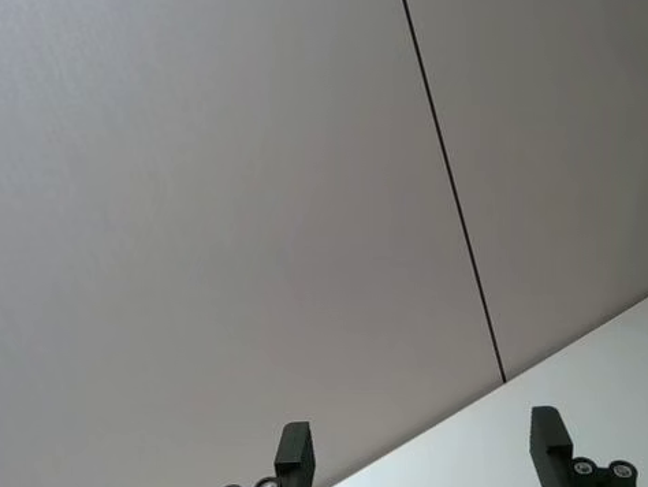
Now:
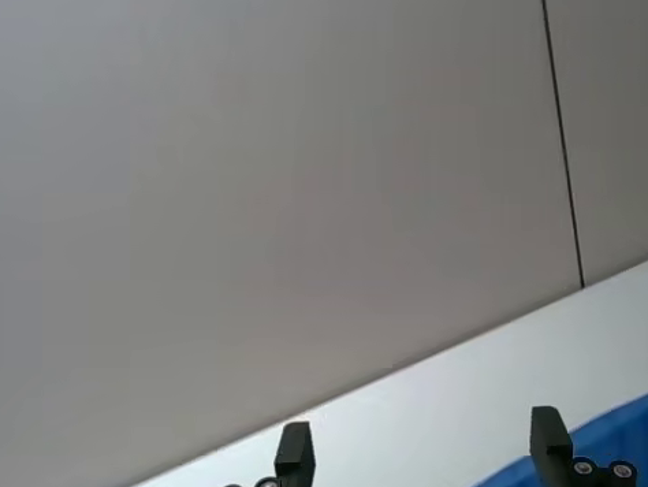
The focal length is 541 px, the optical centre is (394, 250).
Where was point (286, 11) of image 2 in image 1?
[166, 135]
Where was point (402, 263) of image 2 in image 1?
[310, 381]
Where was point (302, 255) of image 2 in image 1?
[198, 385]
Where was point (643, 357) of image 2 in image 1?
hidden
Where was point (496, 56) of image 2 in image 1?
[390, 165]
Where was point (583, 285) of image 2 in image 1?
[504, 379]
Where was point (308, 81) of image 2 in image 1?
[193, 203]
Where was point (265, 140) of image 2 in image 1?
[149, 267]
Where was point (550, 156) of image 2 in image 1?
[454, 256]
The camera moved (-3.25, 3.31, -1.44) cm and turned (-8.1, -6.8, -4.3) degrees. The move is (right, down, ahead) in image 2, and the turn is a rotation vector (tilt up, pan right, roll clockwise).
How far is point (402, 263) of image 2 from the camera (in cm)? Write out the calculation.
Same point in image 1: (310, 381)
Lens distortion: small
Corrected for the turn = (310, 381) rotated by (8.1, 6.8, 4.3) degrees = (370, 297)
Shift in y = 297 − 263 = 34 px
Pixels from centre = 297 − 250 = 47 px
Depth = (focal length × move down − pixels from centre × move ahead) ÷ shift = (541 × 3.31 − 47 × (-1.44)) ÷ 34 = (1790.71 − (-67.68)) ÷ 34 = 1858.39 ÷ 34 = 54.7 cm
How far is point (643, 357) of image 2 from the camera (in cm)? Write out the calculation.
Same point in image 1: hidden, so can't triangulate
Depth ≈ 48.9 cm
